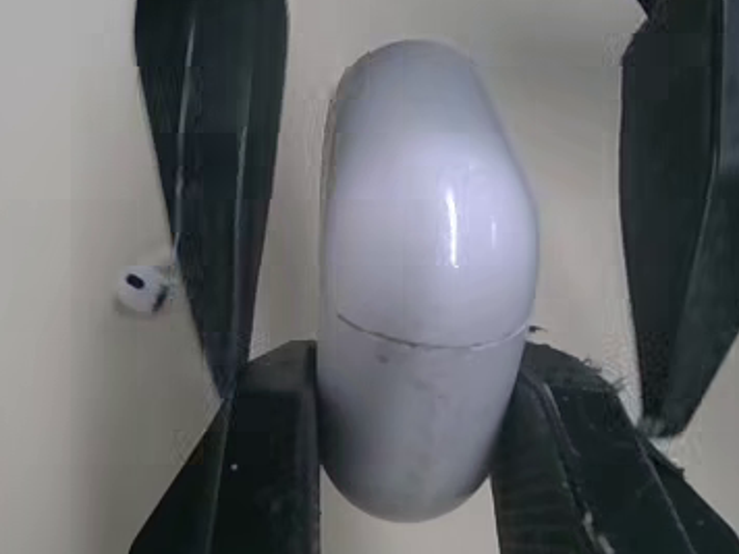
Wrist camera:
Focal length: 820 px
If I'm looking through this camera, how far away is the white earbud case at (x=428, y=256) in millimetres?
70 mm
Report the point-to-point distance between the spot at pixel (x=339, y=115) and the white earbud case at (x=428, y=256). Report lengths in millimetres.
21 mm
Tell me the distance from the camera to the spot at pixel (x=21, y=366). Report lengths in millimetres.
232 mm
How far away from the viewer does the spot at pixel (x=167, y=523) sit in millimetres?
65 mm
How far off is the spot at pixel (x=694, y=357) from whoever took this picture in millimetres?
86 mm
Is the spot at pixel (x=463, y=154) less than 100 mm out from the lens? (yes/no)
Yes
